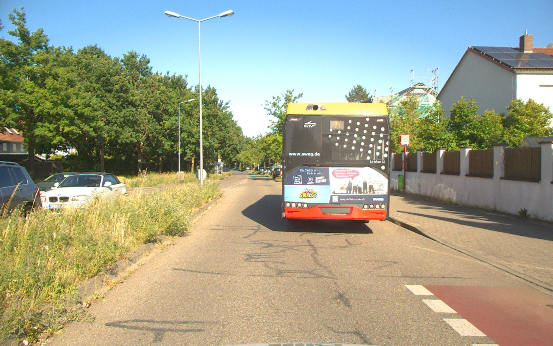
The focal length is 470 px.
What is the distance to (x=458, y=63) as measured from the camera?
2975 centimetres

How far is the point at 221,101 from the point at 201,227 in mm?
46889

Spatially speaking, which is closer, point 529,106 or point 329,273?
point 329,273

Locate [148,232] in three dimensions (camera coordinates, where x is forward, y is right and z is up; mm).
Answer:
(8430, -2410, -1076)

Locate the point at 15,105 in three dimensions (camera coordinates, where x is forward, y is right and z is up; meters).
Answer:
(29.70, -16.94, 3.90)

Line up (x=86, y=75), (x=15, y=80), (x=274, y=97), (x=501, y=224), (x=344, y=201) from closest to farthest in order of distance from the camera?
(x=344, y=201), (x=501, y=224), (x=15, y=80), (x=86, y=75), (x=274, y=97)

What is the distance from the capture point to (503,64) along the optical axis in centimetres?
2429

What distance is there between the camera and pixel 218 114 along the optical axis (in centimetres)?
5630

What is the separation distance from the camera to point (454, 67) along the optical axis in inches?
1186

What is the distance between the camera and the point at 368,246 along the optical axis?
953cm

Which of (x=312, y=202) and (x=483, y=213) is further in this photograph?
(x=483, y=213)

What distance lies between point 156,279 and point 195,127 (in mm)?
49839

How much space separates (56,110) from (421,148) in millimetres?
31729

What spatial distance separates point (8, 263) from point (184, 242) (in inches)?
179

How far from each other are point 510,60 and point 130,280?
24.2 meters

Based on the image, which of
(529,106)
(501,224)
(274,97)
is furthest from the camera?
(274,97)

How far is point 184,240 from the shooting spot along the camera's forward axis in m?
9.74

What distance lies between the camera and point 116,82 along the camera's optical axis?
48.3m

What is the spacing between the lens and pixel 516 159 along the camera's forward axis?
14.1m

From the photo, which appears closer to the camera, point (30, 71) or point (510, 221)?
point (510, 221)

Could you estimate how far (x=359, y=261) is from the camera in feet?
26.4

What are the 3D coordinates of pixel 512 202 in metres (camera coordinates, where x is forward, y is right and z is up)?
(14.15, 7.05, -0.94)

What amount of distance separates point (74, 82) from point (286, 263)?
3662 centimetres
